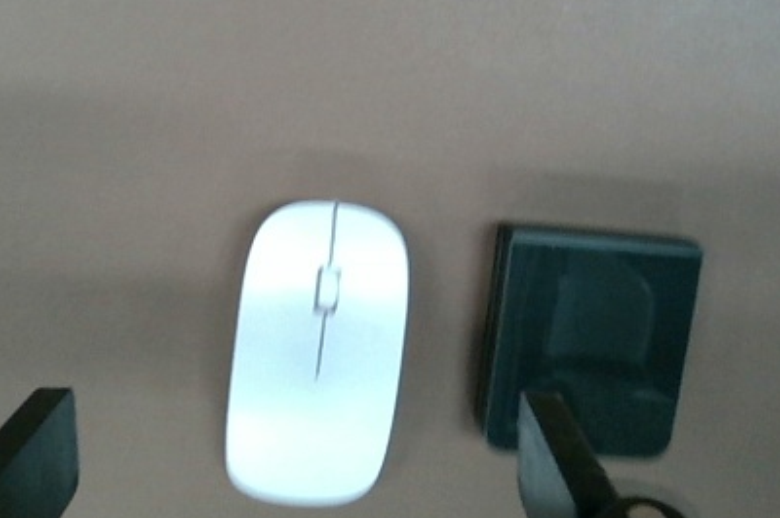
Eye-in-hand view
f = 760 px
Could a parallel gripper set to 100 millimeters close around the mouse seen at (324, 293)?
yes
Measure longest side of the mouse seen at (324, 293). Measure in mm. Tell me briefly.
Approximately 108 millimeters.
